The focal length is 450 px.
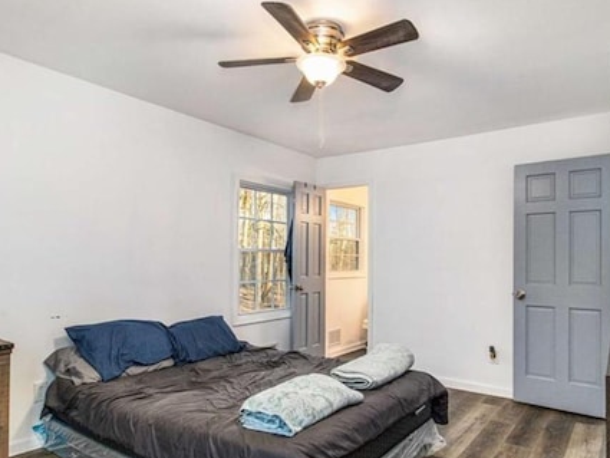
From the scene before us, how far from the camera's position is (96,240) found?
332 cm

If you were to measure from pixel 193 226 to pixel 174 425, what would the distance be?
84.0 inches

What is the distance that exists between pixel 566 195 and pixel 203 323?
3.20 metres

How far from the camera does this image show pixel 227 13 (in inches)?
92.2

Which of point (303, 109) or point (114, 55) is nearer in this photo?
point (114, 55)

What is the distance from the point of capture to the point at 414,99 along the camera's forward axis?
351cm

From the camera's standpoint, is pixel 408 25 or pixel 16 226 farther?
pixel 16 226

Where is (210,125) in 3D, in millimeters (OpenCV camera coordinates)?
(-855, -930, 4198)

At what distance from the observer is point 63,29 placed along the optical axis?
2.59 meters

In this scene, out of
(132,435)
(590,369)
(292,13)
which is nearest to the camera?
(292,13)

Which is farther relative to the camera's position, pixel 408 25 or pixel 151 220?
pixel 151 220

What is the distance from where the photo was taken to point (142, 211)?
11.9 ft

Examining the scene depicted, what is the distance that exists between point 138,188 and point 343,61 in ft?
6.67

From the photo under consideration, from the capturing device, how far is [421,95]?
342 cm

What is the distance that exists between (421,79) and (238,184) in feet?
6.68

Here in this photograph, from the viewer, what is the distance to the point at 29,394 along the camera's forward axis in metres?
2.91

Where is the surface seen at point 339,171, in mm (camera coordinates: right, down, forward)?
(412, -663, 5327)

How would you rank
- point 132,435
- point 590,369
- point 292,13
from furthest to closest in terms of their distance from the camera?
point 590,369
point 132,435
point 292,13

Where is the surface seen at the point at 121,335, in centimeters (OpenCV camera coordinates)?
(-125, 73, 308)

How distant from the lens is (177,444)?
2061mm

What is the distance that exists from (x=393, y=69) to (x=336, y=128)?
4.41 feet

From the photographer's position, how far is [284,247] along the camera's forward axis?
196 inches

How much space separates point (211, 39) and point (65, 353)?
216 centimetres
